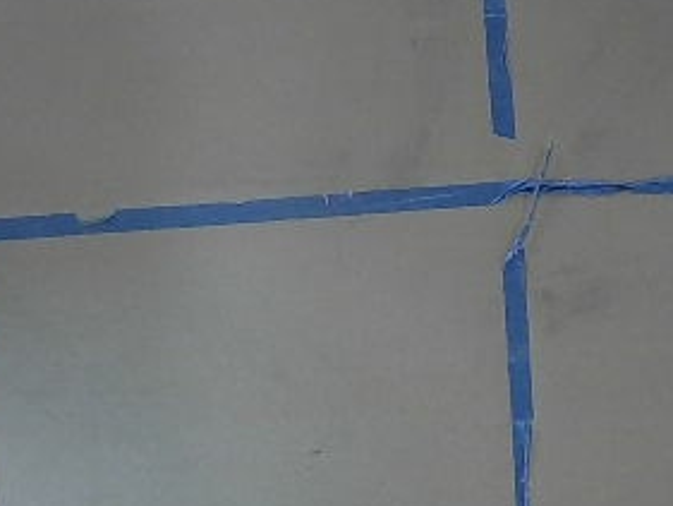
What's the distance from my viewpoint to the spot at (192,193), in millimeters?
496 mm
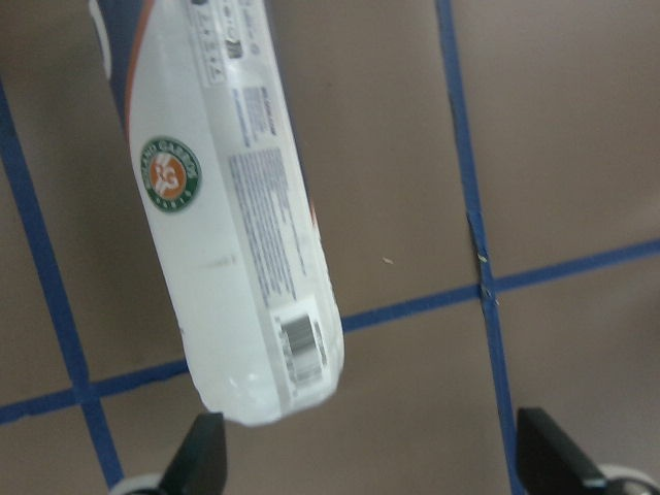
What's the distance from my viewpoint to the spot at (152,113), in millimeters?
183 mm
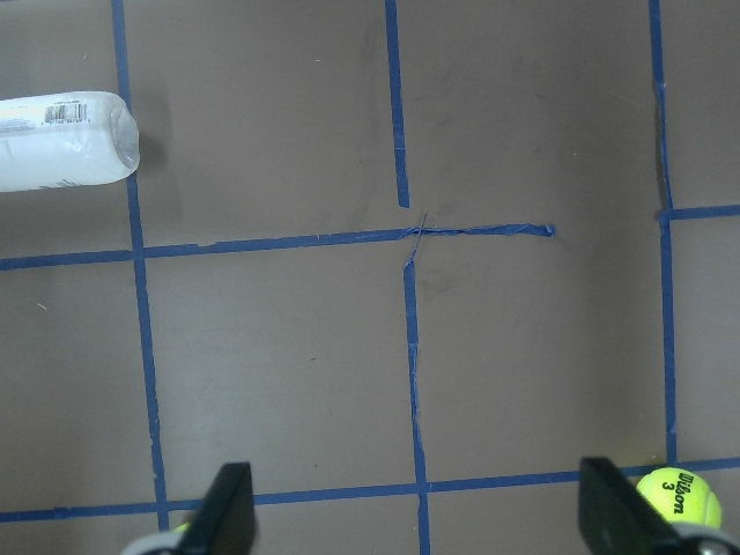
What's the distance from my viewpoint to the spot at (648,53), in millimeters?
479 mm
